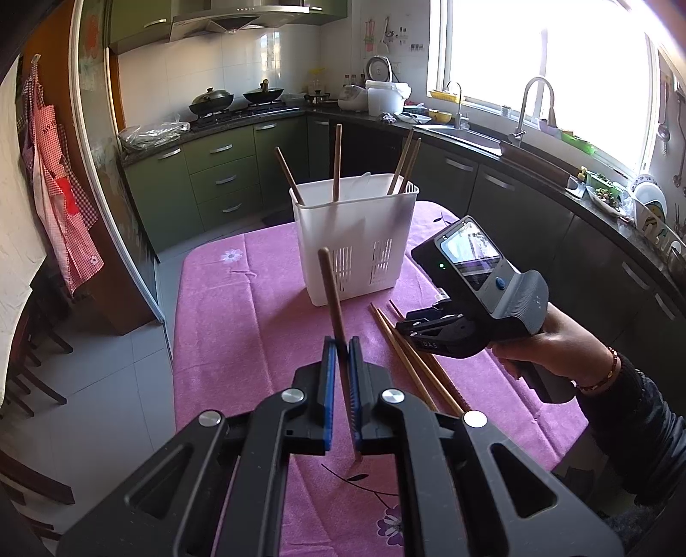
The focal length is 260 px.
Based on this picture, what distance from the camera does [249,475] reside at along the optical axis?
44mm

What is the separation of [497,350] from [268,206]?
1.923m

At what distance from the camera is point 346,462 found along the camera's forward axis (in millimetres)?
216

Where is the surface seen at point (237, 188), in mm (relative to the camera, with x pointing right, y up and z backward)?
(-699, 634, -1633)

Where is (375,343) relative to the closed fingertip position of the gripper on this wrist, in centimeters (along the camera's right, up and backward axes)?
(4.5, -4.4, -19.1)

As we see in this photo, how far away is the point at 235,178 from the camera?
157.7cm

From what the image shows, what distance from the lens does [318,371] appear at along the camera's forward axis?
0.094 m

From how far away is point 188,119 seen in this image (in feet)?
4.825

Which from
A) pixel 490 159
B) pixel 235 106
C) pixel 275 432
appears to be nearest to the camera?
pixel 275 432

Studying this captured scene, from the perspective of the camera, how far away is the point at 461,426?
61 millimetres

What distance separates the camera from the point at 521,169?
0.691 meters

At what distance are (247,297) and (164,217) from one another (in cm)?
151.7

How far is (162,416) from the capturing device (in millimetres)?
835

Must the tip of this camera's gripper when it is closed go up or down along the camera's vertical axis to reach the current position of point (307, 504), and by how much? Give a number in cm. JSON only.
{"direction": "down", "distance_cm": 17.7}

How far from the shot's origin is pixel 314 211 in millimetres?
258

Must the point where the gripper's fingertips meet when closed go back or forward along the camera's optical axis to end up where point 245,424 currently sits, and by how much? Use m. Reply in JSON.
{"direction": "back", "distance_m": 0.063}

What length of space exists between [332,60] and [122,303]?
7.703 feet

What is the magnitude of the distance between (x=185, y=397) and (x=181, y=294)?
0.621ft

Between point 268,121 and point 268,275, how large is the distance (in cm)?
150.9

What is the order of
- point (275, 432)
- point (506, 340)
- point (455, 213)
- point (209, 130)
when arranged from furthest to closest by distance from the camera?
point (209, 130) → point (455, 213) → point (506, 340) → point (275, 432)

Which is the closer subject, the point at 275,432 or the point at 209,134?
the point at 275,432

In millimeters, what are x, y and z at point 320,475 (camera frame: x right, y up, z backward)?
(-19, -189, -205)

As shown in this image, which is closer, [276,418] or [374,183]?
[276,418]

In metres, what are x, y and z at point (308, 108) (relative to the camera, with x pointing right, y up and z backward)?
(-0.223, 1.224, -1.577)

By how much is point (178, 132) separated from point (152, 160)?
25.4 centimetres

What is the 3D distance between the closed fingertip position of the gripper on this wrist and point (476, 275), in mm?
130

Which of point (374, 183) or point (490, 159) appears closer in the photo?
point (374, 183)
